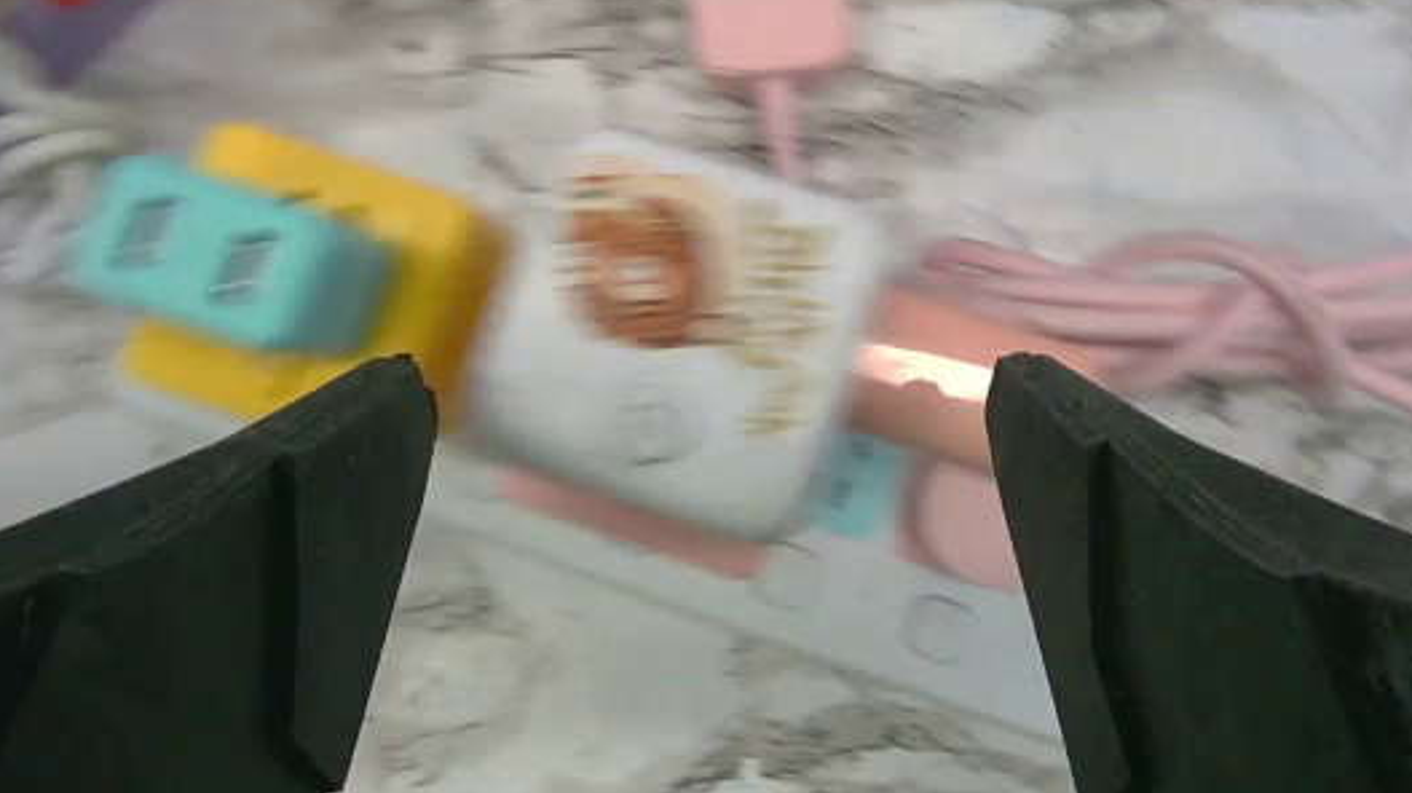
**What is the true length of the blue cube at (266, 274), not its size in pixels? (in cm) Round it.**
5 centimetres.

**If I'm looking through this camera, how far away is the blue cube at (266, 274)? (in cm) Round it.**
Approximately 18 centimetres.

